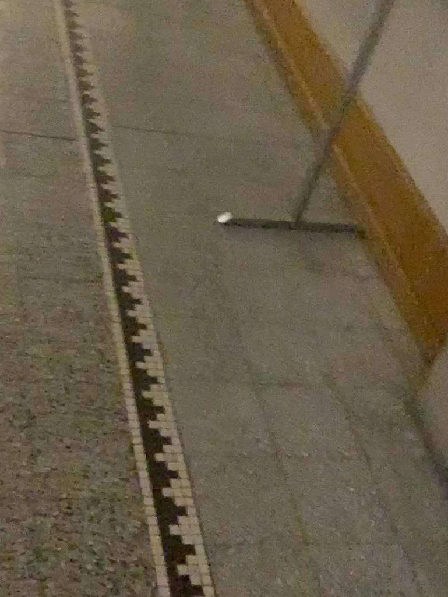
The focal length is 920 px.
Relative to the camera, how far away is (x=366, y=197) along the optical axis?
104 inches

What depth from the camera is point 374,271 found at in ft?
8.14

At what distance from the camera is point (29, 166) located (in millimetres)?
2412

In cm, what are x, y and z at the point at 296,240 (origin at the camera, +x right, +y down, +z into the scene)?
(19, -16, 250)

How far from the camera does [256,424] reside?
6.36 feet

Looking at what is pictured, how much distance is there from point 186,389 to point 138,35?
5.42ft

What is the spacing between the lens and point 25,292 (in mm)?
2041

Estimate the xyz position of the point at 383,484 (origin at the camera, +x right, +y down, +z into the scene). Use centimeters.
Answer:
(32, 38, 191)

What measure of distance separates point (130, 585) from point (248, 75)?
2.05m

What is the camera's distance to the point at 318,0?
3.07m

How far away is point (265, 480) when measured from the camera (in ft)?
6.00

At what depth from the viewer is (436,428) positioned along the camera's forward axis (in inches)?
79.9

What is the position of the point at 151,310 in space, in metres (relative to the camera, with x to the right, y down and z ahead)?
(-0.17, 0.03, 2.12)

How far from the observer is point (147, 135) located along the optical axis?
2686 mm
